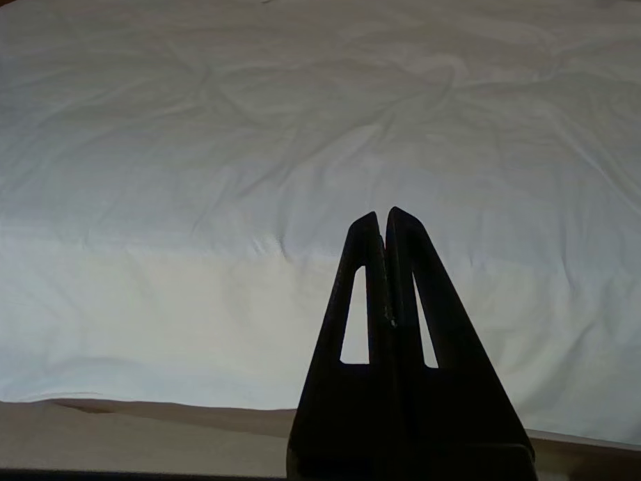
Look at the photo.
delta depth the surface at [223, 456] vs the surface at [49, 210] in centimeters?
Answer:
Relative to the surface at [49, 210], the surface at [223, 456] is further back by 34.5 cm.
how far away is the surface at [561, 155] from the camera in this shot
Use centimeters.
Answer:
From the look of it, the surface at [561, 155] is 39.8 cm from the camera.
How far away does the surface at [618, 100] sit from the point where this was shot in centimeters?
Answer:
Seen from the camera, the surface at [618, 100] lies at a depth of 47.0 cm.
Find the depth of the surface at [78, 58]. Use centimeters.
Answer:
Along the camera's viewing axis, the surface at [78, 58] is 62.4 cm out.
From this vantage point, how far off is the surface at [98, 452] in centimeters?
Answer:
The surface at [98, 452] has a depth from the camera of 79.2 cm.
How far does the surface at [495, 232] lie from the point of view of this shot in centimeters?
Answer:
The depth at the surface at [495, 232] is 35.9 cm.
Distance, the surface at [98, 452] to the surface at [78, 58] in centimeters?
Answer:
The surface at [98, 452] and the surface at [78, 58] sit about 63.6 cm from each other.
